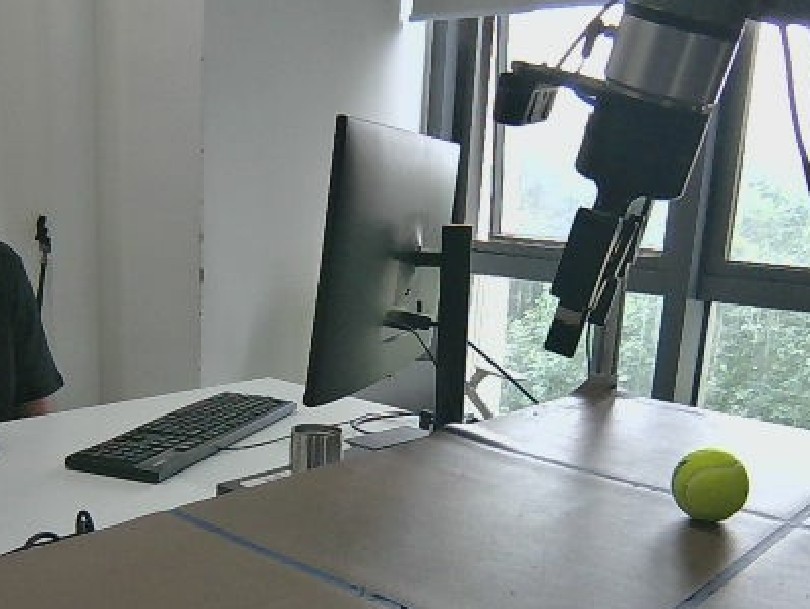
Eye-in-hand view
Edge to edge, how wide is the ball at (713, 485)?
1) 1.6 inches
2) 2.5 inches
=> 2)
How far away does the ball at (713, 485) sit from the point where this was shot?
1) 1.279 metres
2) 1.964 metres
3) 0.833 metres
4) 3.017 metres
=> 3)
